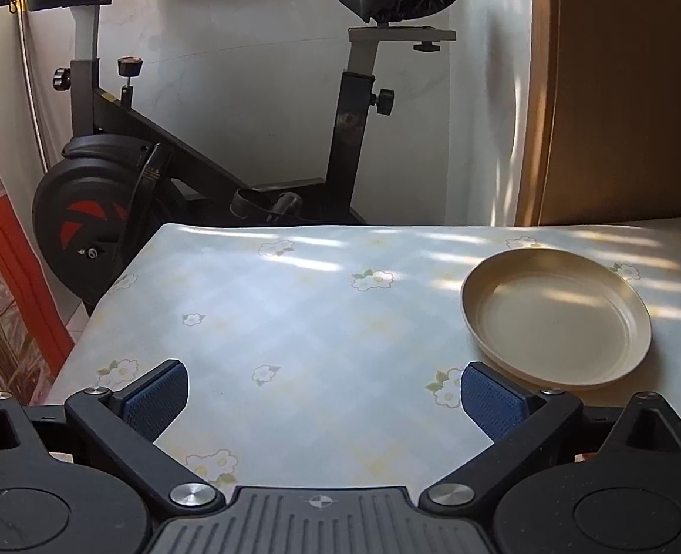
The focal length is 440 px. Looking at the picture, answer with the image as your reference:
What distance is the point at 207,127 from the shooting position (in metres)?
1.108

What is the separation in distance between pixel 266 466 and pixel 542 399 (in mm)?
256

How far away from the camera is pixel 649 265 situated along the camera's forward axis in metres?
0.456

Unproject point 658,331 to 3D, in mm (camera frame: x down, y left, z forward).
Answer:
(60, -333, 368)

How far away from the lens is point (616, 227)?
0.535m

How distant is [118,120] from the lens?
0.810 meters

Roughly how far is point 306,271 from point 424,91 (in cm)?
77.2

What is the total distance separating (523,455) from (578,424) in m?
0.026

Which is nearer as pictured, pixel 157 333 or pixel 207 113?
pixel 157 333

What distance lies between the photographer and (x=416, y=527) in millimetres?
55

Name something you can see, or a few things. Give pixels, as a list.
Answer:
- exercise bike (189, 145)

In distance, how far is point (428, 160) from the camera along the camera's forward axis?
1161mm

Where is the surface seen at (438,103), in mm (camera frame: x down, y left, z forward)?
(-452, -260, 1069)

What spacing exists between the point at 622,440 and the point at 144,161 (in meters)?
0.952

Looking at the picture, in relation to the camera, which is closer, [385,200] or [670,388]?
[670,388]

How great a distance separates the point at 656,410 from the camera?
77mm

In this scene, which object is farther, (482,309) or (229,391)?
(482,309)

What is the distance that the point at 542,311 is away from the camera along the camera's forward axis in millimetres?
409
